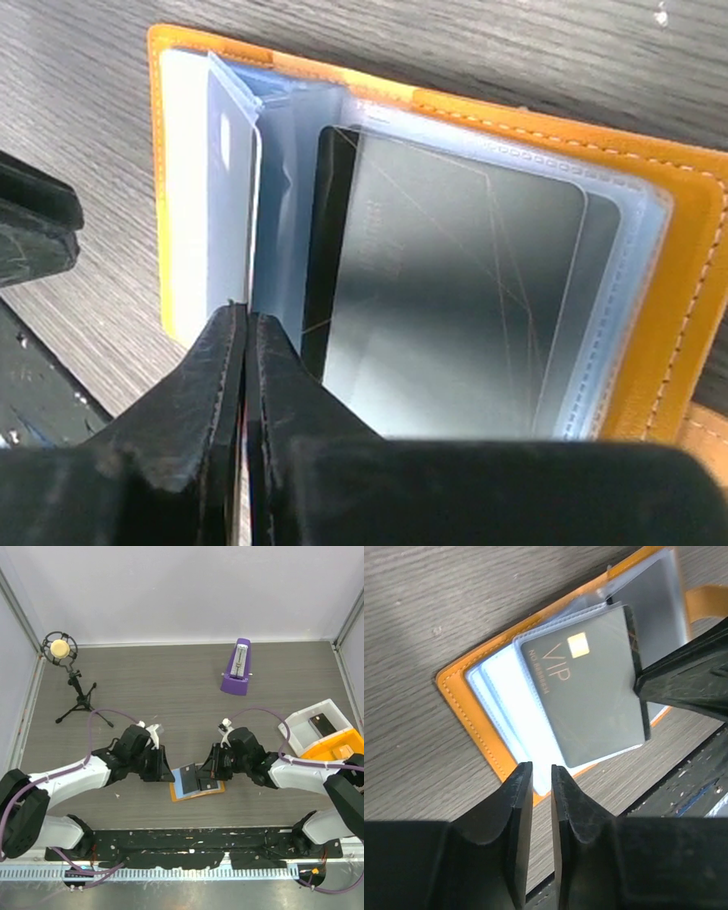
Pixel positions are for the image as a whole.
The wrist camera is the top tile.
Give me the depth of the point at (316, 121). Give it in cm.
15.1 centimetres.

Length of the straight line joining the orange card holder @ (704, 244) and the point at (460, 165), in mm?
43 millimetres.

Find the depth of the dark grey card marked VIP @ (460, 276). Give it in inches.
5.7 inches.

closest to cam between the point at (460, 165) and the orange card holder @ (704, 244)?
The orange card holder @ (704, 244).

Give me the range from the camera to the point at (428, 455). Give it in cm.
3.4 centimetres.

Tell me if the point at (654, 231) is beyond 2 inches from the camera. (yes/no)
Yes.

